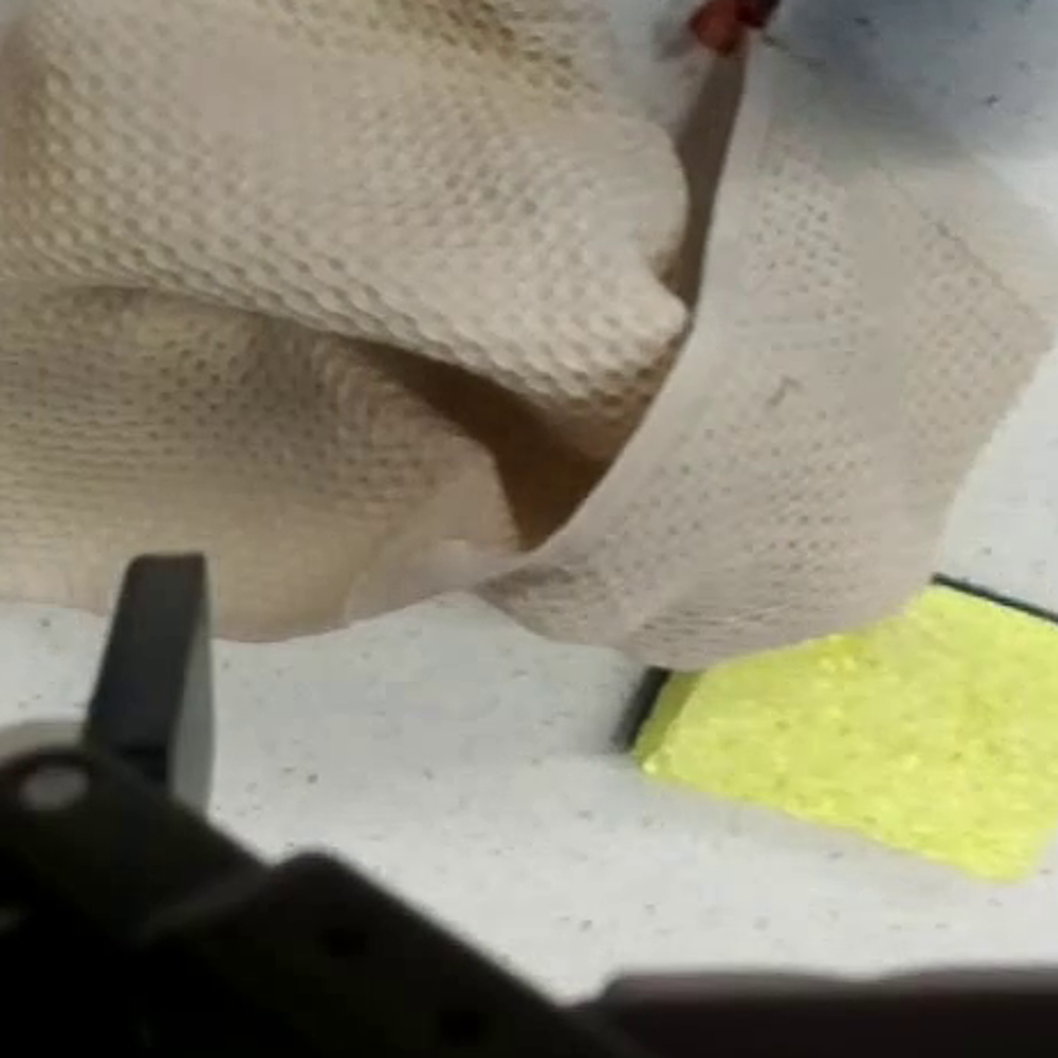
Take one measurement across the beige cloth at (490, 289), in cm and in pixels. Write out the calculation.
Real size ≈ 21.6 cm
Opposite edges: (3, 46), (941, 515)
Apparent size = √((941 - 3)² + (515 - 46)²) = 1049 px
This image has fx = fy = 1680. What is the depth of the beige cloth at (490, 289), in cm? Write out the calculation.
Depth = focal length × real size / apparent size = 1680 × 21.6 / 1049 = 34.6 cm
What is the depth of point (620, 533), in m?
0.31
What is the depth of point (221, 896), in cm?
9.7
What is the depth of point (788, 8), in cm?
33.9
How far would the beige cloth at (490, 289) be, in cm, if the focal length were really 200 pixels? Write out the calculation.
Depth = focal length × real size / apparent size = 200 × 21.6 / 1049 = 4.1 cm
